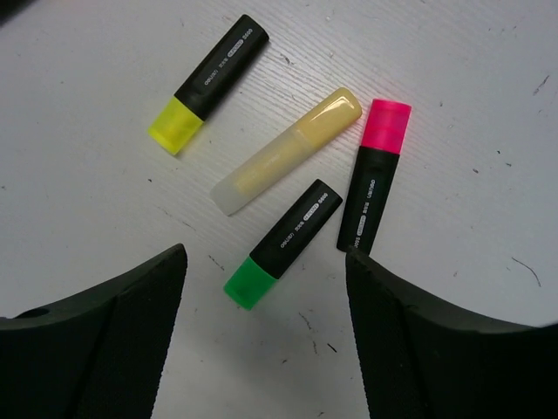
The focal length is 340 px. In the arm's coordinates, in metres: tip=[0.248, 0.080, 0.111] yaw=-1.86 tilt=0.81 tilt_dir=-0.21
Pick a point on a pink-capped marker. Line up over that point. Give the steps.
Pink-capped marker: at (388, 117)
Going straight down, the gripper lands at: (280, 228)
Offset right in the picture ≈ 0.070 m
Offset up in the picture ≈ 0.074 m
Picture right, in the arm's axes = (cos(yaw), sin(yaw)) = (cos(-1.86), sin(-1.86)) = (-0.285, -0.958)
Picture up, in the arm's axes = (-sin(yaw), cos(yaw)) = (0.958, -0.285)
Move = offset right × picture right + offset up × picture up = 0.070 × (-0.285, -0.958) + 0.074 × (0.958, -0.285) = (0.051, -0.088) m
Goal = tip + move = (0.248, 0.080) + (0.051, -0.088) = (0.299, -0.008) m
Distance to move = √(0.051² + (-0.088)²) = 0.102 m
Lined up to begin with (within 0.02 m)? 0.102 ≥ 0.02, so no
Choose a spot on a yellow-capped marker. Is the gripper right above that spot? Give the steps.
Yellow-capped marker: at (207, 85)
Going straight down, the gripper lands at: (280, 228)
Offset right in the picture ≈ -0.049 m
Offset up in the picture ≈ 0.096 m
Picture right, in the arm's axes = (cos(yaw), sin(yaw)) = (cos(-1.86), sin(-1.86)) = (-0.285, -0.958)
Picture up, in the arm's axes = (-sin(yaw), cos(yaw)) = (0.958, -0.285)
Move = offset right × picture right + offset up × picture up = -0.049 × (-0.285, -0.958) + 0.096 × (0.958, -0.285) = (0.106, 0.020) m
Goal = tip + move = (0.248, 0.080) + (0.106, 0.020) = (0.354, 0.100) m
Distance to move = √(0.106² + 0.020²) = 0.108 m
Lined up (within 0.02 m)? 0.108 ≥ 0.02, so no
